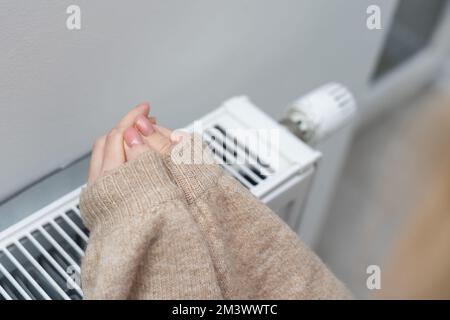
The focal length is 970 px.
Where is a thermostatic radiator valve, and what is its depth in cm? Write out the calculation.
Position in the image: (320, 113)
Opposite edges: (289, 129), (352, 96)
Apparent span = √((352 − 289)² + (129 − 96)²) = 71 px
Physical span ≈ 8.4 cm
Distance = focal length × physical span ÷ apparent span = 970 × 8.4 ÷ 71 = 114.8 cm
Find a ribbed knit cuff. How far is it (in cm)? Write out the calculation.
Position in the image: (128, 191)
Opposite edges: (81, 213), (168, 173)
Apparent span = √((168 − 81)² + (213 − 173)²) = 96 px
Physical span ≈ 8.5 cm
Distance = focal length × physical span ÷ apparent span = 970 × 8.5 ÷ 96 = 85.9 cm
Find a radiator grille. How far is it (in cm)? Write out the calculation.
Position in the image: (235, 153)
Opposite edges: (206, 129), (263, 180)
Apparent span = √((263 − 206)² + (180 − 129)²) = 76 px
Physical span ≈ 8.3 cm
Distance = focal length × physical span ÷ apparent span = 970 × 8.3 ÷ 76 = 105.9 cm
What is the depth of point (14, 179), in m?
0.987
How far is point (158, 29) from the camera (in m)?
1.017
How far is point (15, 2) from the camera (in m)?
0.873
